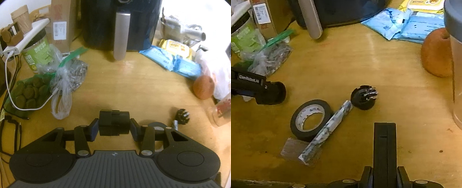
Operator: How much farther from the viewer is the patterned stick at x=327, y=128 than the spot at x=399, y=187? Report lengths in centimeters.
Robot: Close to 23.2 cm.
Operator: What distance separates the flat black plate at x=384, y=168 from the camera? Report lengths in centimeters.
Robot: Roughly 11.9 cm.
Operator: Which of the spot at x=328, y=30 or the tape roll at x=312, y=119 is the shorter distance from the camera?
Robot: The tape roll at x=312, y=119 is nearer the lens.
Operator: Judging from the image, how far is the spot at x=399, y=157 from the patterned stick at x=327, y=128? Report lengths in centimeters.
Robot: 11.3 cm or so.
